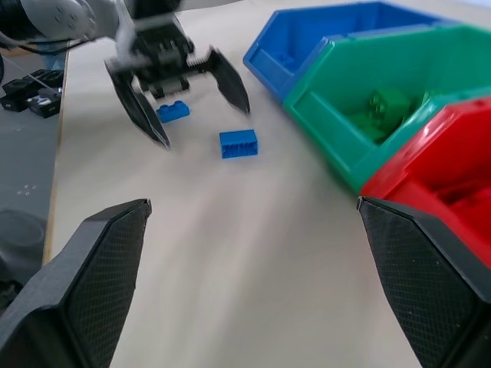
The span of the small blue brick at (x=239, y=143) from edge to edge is two centimetres.
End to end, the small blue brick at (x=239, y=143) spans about three centimetres.
